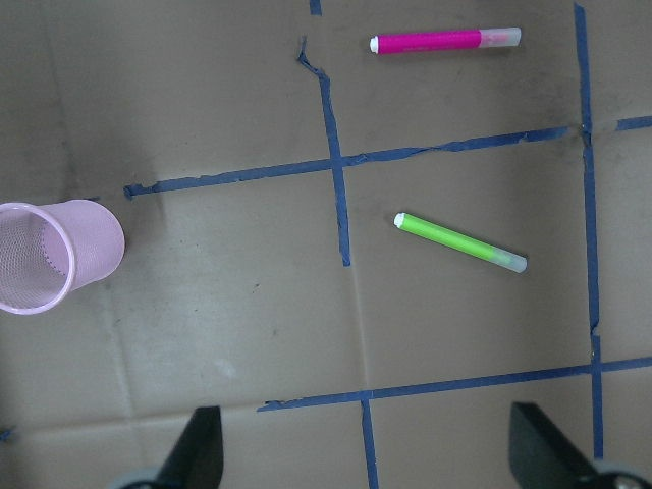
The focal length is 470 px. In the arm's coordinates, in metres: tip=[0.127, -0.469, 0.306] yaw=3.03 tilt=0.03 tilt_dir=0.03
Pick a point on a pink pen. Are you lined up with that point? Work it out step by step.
Pink pen: at (446, 41)
Spot straight below the gripper: (349, 272)
Gap right in the image ≈ 0.090 m
Gap up in the image ≈ 0.213 m
Image right, in the arm's axes = (cos(yaw), sin(yaw)) = (cos(3.03), sin(3.03)) = (-0.994, 0.111)
Image up, in the arm's axes = (-sin(yaw), cos(yaw)) = (-0.111, -0.994)
Move = gap right · image right + gap up · image up = 0.090 · (-0.994, 0.111) + 0.213 · (-0.111, -0.994) = (-0.113, -0.202) m
Target = tip + move = (0.127, -0.469) + (-0.113, -0.202) = (0.014, -0.671) m
Distance to move = √((-0.113)² + (-0.202)²) = 0.231 m
Lined up (within 0.02 m)? 0.231 ≥ 0.02, so no
